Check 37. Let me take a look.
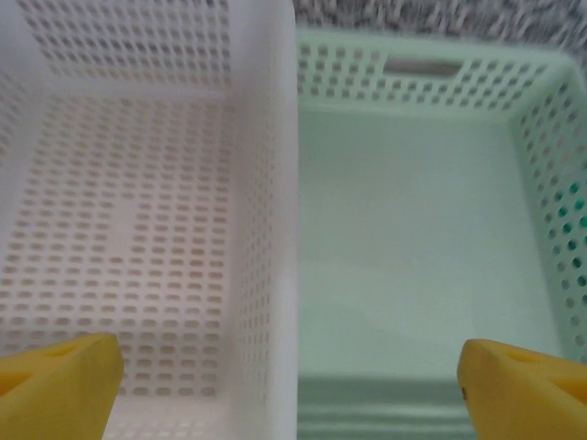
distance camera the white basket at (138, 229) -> 30 centimeters
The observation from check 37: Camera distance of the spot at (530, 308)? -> 31 centimeters
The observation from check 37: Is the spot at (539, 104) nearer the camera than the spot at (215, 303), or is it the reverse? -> The spot at (215, 303)
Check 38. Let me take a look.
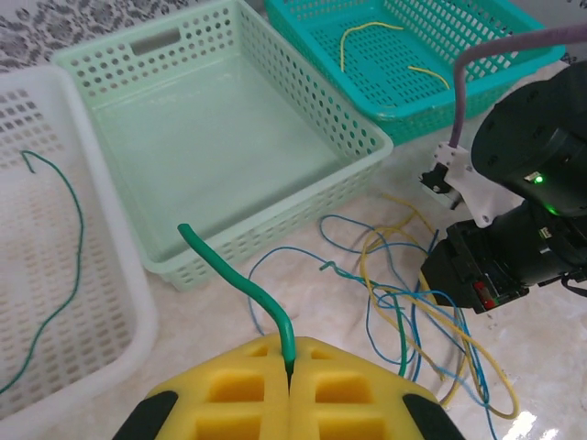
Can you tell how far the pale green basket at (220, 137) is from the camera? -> 46 centimeters
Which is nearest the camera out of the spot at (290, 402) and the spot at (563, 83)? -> The spot at (290, 402)
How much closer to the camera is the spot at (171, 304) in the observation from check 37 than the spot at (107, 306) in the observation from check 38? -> 7 centimeters
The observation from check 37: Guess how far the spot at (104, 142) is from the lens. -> 33 centimeters
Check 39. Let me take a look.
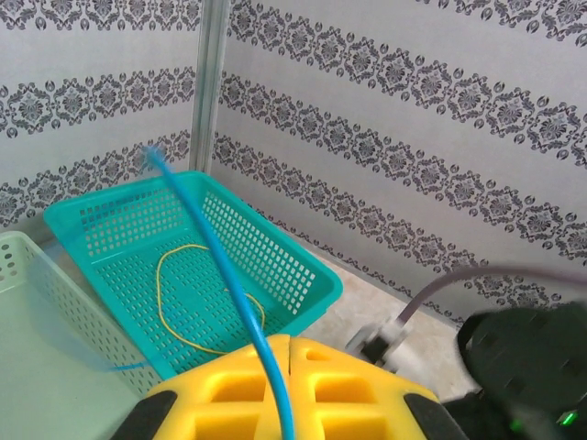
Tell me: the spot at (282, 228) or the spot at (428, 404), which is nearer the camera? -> The spot at (428, 404)
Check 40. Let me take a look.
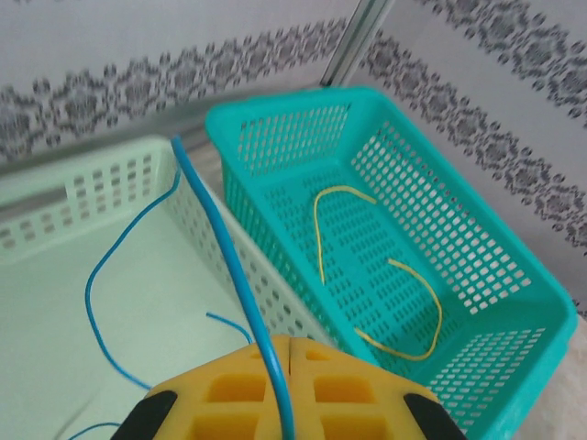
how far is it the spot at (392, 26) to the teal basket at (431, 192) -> 31 centimeters
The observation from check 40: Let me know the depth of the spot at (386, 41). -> 59 centimeters
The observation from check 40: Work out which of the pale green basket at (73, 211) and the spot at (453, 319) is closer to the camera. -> The pale green basket at (73, 211)
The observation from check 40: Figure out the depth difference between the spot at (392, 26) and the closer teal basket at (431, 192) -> 14 centimeters
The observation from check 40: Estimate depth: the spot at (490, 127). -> 55 centimeters
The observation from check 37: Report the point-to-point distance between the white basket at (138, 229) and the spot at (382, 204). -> 21 centimeters
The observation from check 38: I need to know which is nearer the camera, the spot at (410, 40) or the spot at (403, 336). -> The spot at (403, 336)
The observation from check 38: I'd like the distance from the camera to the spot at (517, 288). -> 26 centimeters
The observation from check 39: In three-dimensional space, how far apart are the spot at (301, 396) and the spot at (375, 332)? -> 24 centimeters
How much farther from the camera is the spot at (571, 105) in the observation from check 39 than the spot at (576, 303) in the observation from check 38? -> 13 centimeters
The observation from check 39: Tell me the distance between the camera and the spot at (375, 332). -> 28 centimeters
